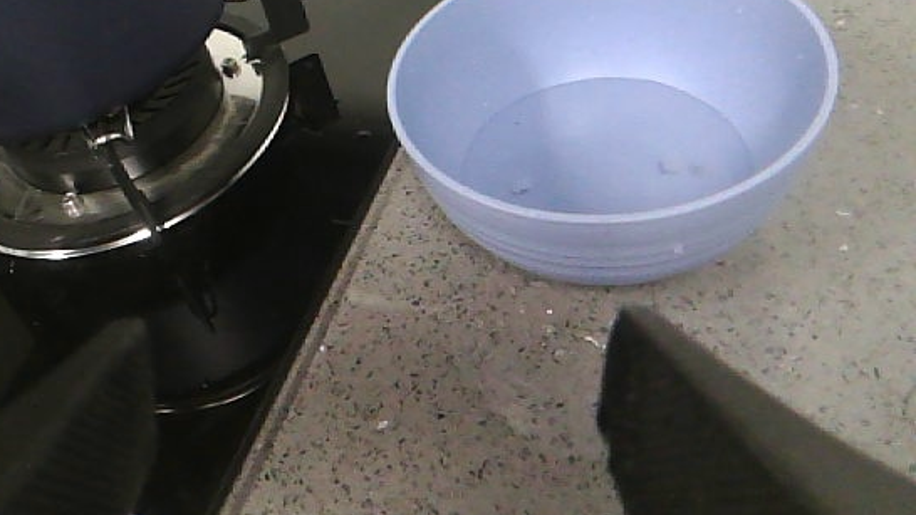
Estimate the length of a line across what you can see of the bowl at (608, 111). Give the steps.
Physical size ≈ 13.6 cm
Edge pixels: (391, 115), (827, 115)
Size in the image = 827 − 391 = 436 px
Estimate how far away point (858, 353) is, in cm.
26.9
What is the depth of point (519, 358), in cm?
29.2
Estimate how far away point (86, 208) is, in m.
0.375
